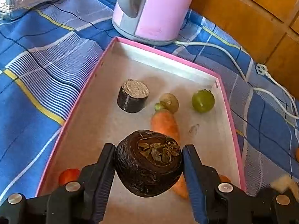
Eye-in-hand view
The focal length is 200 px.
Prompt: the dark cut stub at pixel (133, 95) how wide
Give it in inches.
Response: About 1.3 inches across.

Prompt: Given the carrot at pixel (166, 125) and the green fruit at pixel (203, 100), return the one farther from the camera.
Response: I think the green fruit.

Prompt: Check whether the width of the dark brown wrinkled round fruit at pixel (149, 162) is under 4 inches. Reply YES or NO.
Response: YES

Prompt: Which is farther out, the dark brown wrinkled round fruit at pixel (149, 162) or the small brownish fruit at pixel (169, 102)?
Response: Probably the small brownish fruit.

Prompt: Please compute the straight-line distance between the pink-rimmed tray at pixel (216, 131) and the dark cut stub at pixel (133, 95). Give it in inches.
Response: About 5.1 inches.

